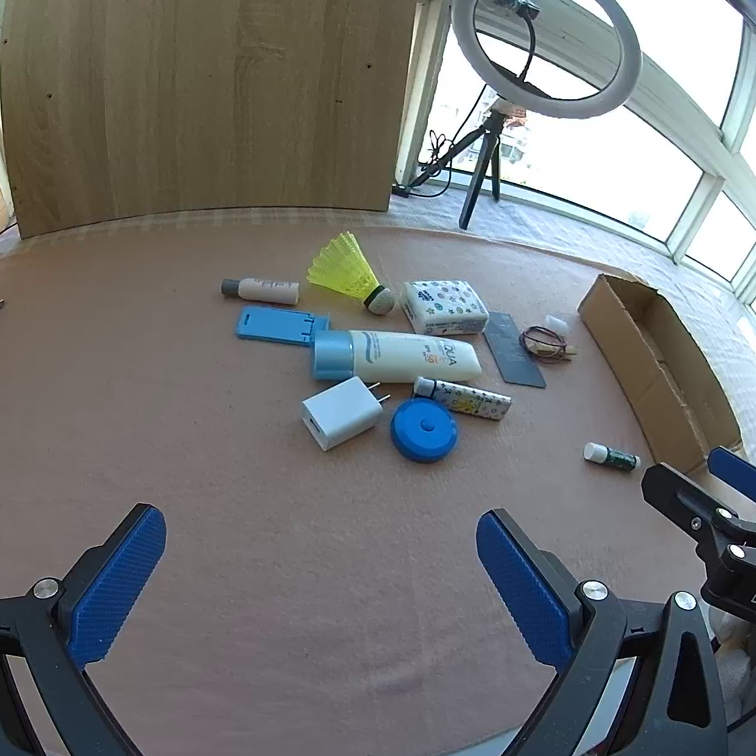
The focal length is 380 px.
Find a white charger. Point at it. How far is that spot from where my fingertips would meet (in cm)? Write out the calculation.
Where the fingertips would meet: at (321, 495), depth ≈ 13.1 cm
White charger: at (342, 411), depth ≈ 25.5 cm
Ahead = object depth − fingertip depth = 25.5 − 13.1 = 12.4 cm
Right of the fingertips ≈ 1.4 cm
Down from the fingertips ≈ -2.5 cm
Straight-line distance = √(ahead² + right² + down²) = √(12.4² + 1.4² + (-2.5)²) = 12.7 cm
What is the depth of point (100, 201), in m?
0.395
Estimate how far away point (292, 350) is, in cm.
31.1
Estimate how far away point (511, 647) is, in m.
0.187
